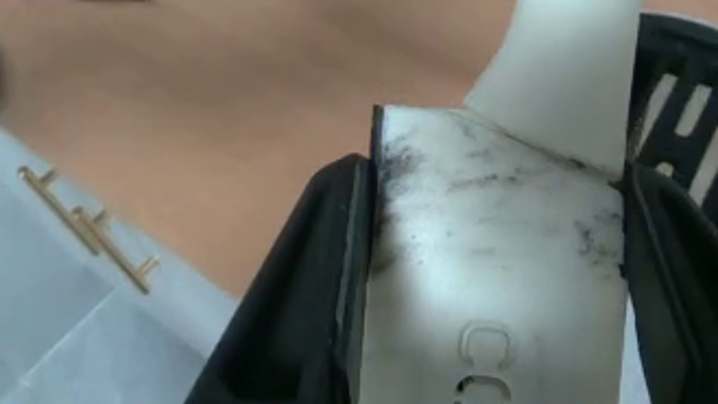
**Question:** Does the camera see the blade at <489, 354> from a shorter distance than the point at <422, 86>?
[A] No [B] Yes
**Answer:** B

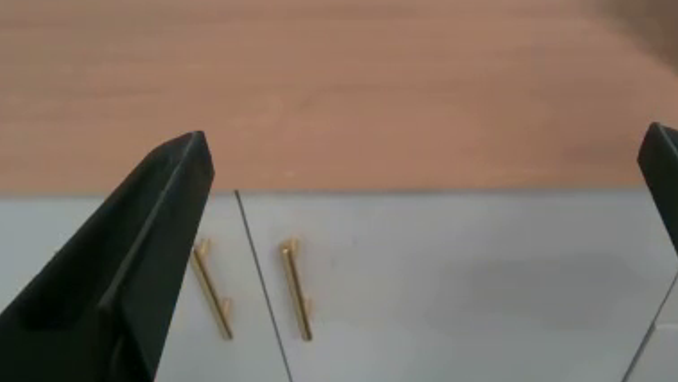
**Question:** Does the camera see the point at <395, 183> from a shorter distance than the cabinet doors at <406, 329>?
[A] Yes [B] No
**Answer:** A

